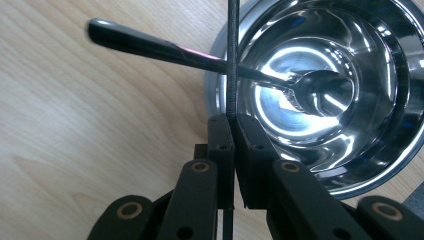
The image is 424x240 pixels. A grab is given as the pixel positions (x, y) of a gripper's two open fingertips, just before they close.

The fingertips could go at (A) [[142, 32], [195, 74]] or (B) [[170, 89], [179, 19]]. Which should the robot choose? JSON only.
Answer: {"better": "B", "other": "finger_hits_object"}

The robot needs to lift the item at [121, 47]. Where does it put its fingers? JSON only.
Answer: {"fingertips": [[165, 86], [173, 19]]}

